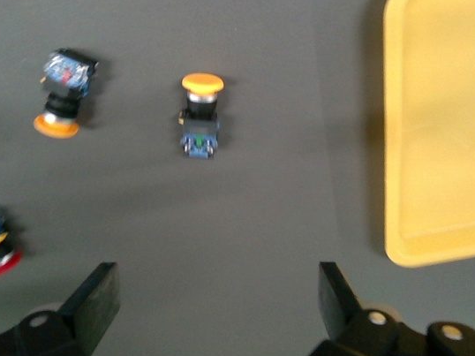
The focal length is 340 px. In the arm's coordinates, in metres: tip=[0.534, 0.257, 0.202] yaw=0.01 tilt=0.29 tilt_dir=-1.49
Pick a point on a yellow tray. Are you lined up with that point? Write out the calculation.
Yellow tray: pixel (448, 25)
Spot straight below the gripper: (217, 138)
Gap right in the image ≈ 0.219 m
Gap up in the image ≈ 0.103 m
Image right, in the arm's axes = (cos(yaw), sin(yaw)) = (cos(0.01), sin(0.01)) = (1.000, 0.010)
Image up, in the arm's axes = (-sin(yaw), cos(yaw)) = (-0.010, 1.000)
Move = gap right × image right + gap up × image up = 0.219 × (1.000, 0.010) + 0.103 × (-0.010, 1.000) = (0.218, 0.105) m
Goal = tip + move = (0.534, 0.257) + (0.218, 0.105) = (0.752, 0.362) m
Length of the move = √(0.218² + 0.105²) = 0.242 m
Lined up (within 0.02 m)? 0.242 ≥ 0.02, so no
